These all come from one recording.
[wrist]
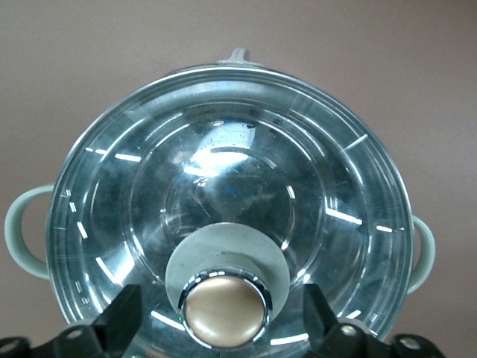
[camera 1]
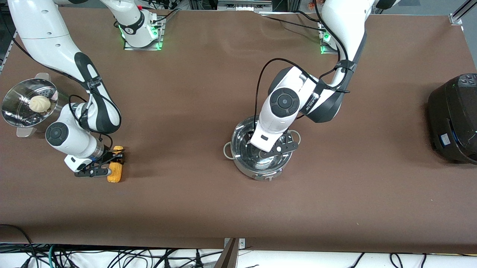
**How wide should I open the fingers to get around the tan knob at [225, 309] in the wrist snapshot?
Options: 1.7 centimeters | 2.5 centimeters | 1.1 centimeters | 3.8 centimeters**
3.8 centimeters

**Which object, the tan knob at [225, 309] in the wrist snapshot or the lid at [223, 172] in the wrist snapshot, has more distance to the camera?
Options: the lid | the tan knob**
the lid

